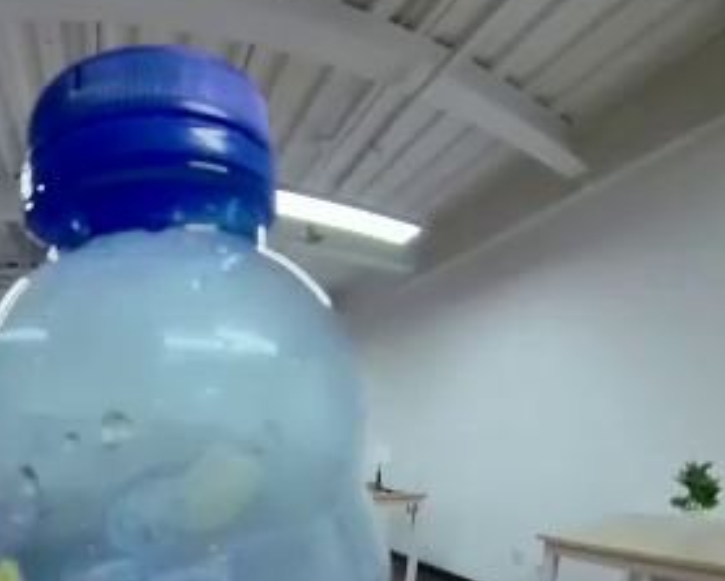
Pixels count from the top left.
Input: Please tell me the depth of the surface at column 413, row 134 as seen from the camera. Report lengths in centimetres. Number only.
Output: 270.7
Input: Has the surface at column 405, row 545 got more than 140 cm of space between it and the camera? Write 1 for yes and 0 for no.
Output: 1
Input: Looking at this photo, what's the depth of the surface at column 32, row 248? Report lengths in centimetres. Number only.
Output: 306.4
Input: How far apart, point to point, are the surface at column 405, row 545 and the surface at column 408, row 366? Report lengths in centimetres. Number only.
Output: 164.7
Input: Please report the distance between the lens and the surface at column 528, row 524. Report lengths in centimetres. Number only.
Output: 246.6
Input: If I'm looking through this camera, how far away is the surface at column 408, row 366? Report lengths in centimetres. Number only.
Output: 382.1
